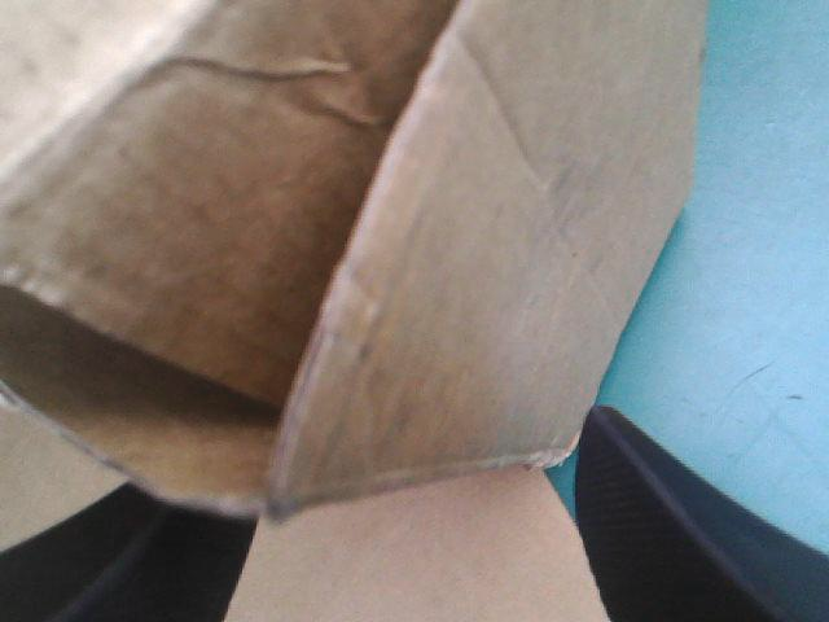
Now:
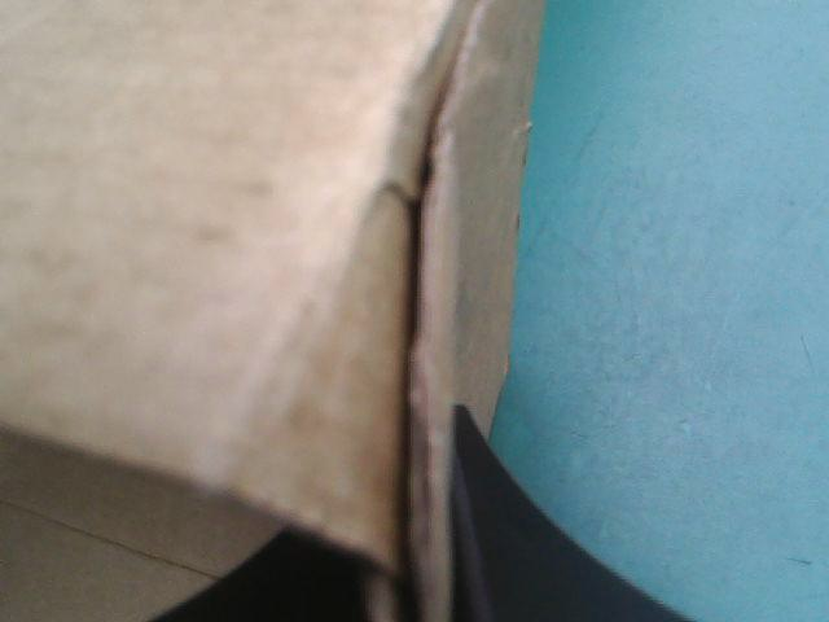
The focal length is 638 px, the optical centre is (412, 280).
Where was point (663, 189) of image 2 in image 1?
out of view
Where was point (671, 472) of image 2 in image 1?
[741, 171]
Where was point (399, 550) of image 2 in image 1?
on the gripper
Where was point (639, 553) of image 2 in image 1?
[693, 230]
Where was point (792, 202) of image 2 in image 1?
out of view
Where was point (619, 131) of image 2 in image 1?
out of view
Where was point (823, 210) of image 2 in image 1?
out of view
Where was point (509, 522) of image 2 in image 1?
on the gripper
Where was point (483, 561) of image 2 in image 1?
on the gripper
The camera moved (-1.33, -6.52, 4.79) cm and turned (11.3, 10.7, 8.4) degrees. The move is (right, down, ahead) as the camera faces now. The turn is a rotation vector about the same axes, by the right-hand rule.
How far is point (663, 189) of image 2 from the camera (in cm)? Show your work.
Match in image 1: out of view, so can't triangulate
Depth: about 24.2 cm
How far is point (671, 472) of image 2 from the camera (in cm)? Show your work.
Match in image 1: (741, 171)
Lens distortion: small
With the camera's turn undone = (741, 171) rotated by (-11.3, -10.7, -8.4) degrees = (589, 267)
Disparity in y = 267 - 472 = -205 px
Pixels from centre = 267 - 280 = -13 px
Depth = (focal length * move down - pixels from centre * move ahead) / disparity = (638 * (-6.52) - (-13) * 4.79) / (-205) = (-4159.76 - (-62.27)) / (-205) = -4097.49 / (-205) = 20.0 cm
